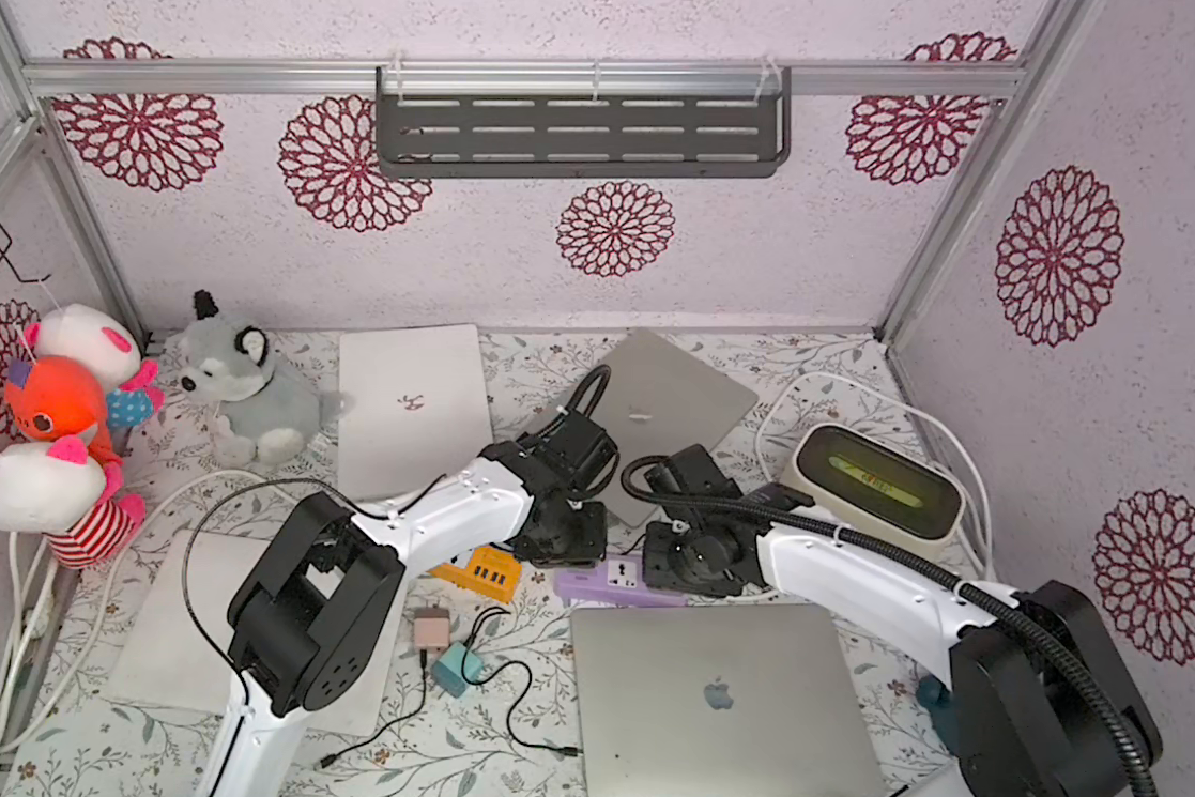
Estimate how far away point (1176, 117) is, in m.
0.773
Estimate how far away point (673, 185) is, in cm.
109.5
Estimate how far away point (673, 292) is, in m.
1.230
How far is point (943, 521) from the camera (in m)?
0.947
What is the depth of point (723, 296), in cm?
124.8
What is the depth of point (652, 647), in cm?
91.5
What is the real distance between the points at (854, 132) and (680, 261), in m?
0.280
